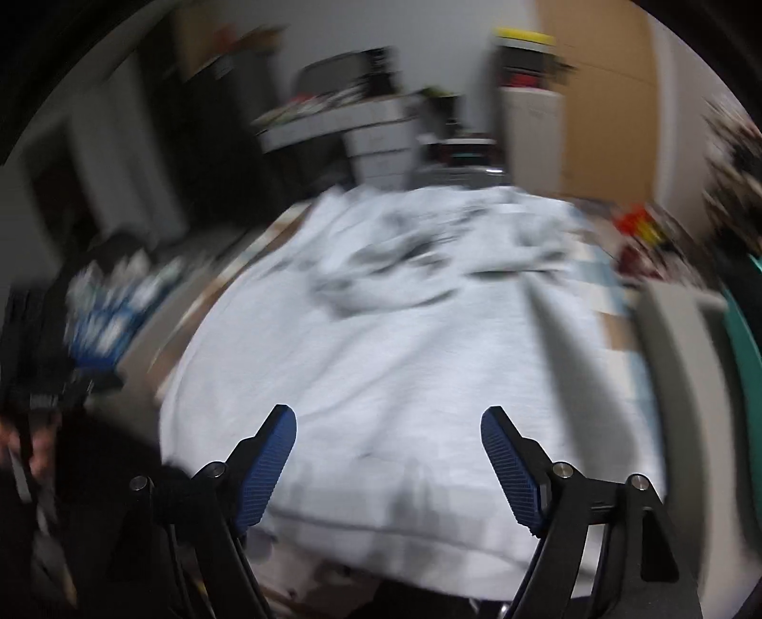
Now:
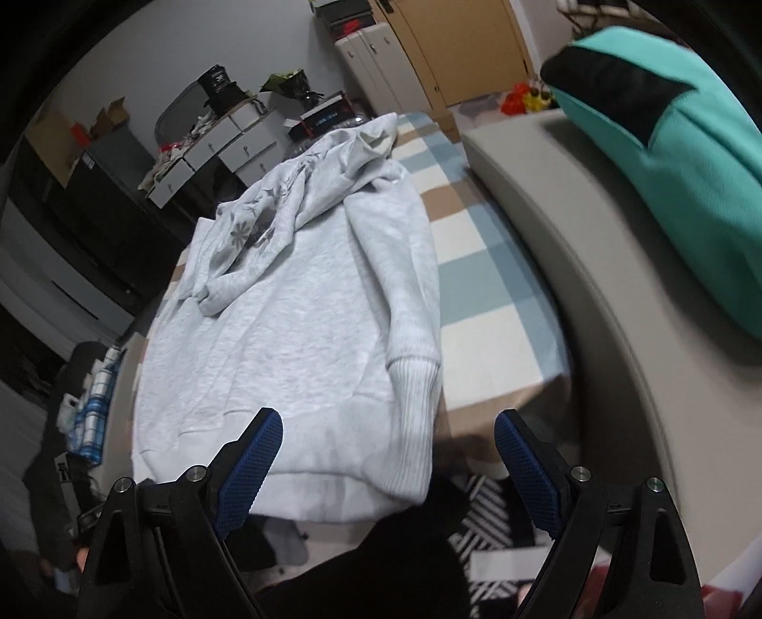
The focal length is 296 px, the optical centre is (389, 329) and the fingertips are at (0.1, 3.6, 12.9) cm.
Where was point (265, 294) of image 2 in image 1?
[419, 327]
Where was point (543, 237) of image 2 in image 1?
[686, 419]
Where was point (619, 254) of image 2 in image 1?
[724, 457]
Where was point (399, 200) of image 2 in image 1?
[584, 310]
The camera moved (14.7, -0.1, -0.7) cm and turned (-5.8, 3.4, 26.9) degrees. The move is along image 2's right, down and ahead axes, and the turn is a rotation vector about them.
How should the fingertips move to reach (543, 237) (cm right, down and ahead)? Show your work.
Same point in image 1: (686, 419)
Lens distortion: too large to triangulate
Estimated depth ~ 16.2 cm
Right of the camera ~ 9.7 cm
Down from the camera ~ -5.8 cm
Offset = (right, down, depth) - fingertips = (9.7, -5.8, 16.2) - (0.1, 3.6, 12.9) = (9.6, -9.4, 3.3) cm
If I closed now, would that point be between the fingertips? no
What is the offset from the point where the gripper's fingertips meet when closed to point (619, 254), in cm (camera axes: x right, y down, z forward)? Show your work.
Same point in image 1: (724, 457)
Lens distortion: too large to triangulate
Estimated depth ~ 11.5 cm
Right of the camera ~ 11.9 cm
Down from the camera ~ -3.9 cm
Offset = (right, down, depth) - fingertips = (11.9, -3.9, 11.5) - (0.1, 3.6, 12.9) = (11.8, -7.5, -1.4) cm
If I closed now, would that point be between the fingertips? no
